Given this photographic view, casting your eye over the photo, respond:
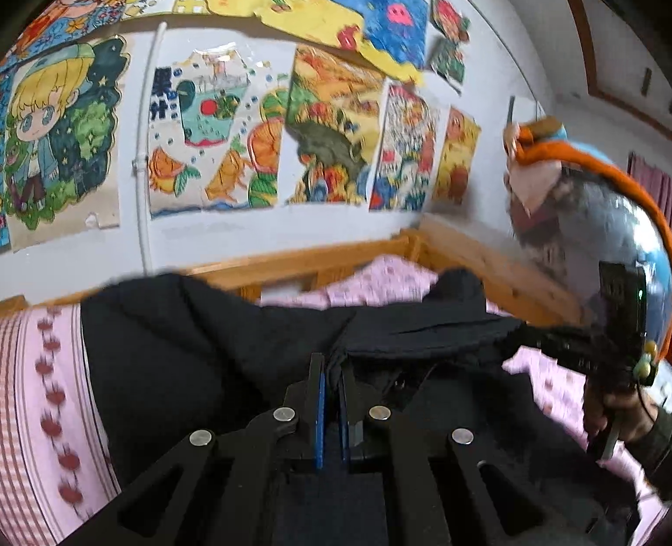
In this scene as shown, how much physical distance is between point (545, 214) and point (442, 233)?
0.327 m

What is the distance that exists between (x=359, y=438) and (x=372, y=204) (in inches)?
26.91

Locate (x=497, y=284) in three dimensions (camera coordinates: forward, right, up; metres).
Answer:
(0.623, 0.428, -0.025)

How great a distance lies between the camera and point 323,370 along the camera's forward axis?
9.9cm

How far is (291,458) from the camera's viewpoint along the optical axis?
0.058 m

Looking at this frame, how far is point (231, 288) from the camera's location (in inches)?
18.93

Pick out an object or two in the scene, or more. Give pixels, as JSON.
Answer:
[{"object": "large black garment", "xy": [179, 338]}, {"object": "pink sheet", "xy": [36, 403]}]

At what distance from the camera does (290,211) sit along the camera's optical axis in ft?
1.849

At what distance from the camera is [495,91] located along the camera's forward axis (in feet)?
2.722

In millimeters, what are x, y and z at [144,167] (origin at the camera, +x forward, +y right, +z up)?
(340, -313, 180)

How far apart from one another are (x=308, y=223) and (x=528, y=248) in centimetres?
57.8

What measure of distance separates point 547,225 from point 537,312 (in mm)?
219

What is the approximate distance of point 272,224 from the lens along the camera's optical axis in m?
0.551

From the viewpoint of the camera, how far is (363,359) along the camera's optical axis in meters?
0.104

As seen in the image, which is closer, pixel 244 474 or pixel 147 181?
pixel 244 474

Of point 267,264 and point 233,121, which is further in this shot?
point 267,264

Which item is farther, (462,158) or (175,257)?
(462,158)

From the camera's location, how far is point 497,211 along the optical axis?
4.253 ft
